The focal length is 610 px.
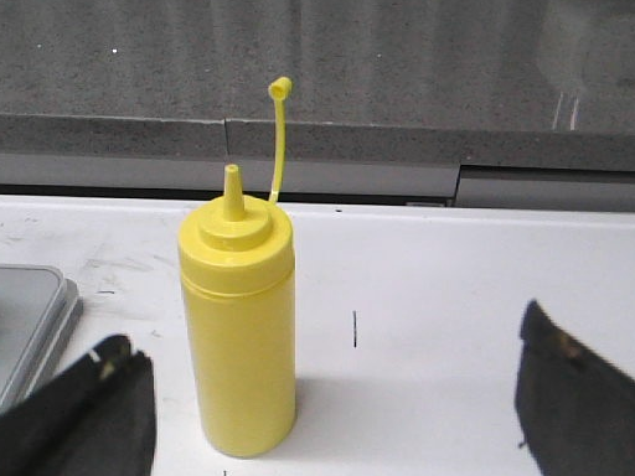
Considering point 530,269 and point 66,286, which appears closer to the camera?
point 66,286

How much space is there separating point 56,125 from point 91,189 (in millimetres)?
77

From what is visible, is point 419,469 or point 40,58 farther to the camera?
point 40,58

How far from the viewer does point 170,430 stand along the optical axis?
1.355 feet

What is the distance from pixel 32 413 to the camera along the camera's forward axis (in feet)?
0.250

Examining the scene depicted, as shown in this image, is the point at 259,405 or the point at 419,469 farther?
the point at 419,469

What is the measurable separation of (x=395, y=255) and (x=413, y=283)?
0.037 metres

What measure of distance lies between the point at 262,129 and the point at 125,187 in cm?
15.7

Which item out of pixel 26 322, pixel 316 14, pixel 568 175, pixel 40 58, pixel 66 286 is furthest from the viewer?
pixel 316 14

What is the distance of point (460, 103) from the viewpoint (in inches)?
23.02

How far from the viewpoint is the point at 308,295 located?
51.3 cm

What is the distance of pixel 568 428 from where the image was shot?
9.1cm

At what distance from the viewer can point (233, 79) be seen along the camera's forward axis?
0.615 meters

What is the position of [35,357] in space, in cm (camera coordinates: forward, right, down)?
(42.8, -19.4, 8.2)

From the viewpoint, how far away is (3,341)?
1.385ft

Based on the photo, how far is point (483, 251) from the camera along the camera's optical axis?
562mm

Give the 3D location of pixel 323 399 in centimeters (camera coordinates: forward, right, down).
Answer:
(43.5, 0.4, 11.3)

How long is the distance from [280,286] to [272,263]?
0.70 inches

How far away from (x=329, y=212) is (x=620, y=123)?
28.2 centimetres

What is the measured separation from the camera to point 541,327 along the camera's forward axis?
0.100 m

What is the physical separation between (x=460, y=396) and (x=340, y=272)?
5.91 inches

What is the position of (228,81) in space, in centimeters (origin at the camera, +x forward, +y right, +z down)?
(61.2, -9.0, -15.9)

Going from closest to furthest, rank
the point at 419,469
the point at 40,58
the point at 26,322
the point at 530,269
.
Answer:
the point at 419,469
the point at 26,322
the point at 530,269
the point at 40,58
